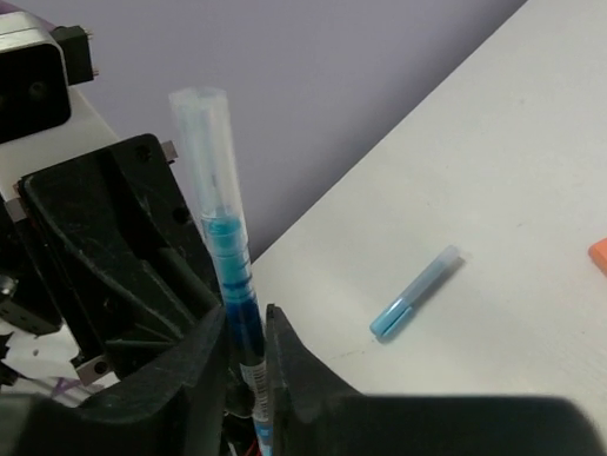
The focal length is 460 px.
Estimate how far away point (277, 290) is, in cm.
62.6
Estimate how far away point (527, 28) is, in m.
0.62
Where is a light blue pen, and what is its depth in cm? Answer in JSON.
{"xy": [397, 315], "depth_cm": 45.4}
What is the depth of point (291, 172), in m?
0.71
